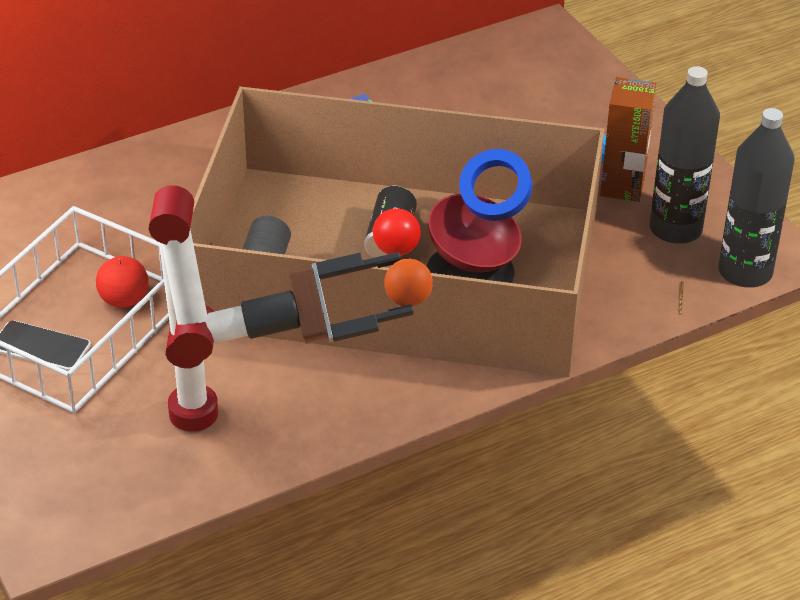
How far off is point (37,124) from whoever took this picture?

Approx. 3.25m

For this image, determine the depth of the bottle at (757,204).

Approx. 2.98m

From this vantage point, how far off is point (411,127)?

Approx. 3.17m

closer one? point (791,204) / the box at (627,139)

The box at (627,139)

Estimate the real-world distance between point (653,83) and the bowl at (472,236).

Approx. 0.39m

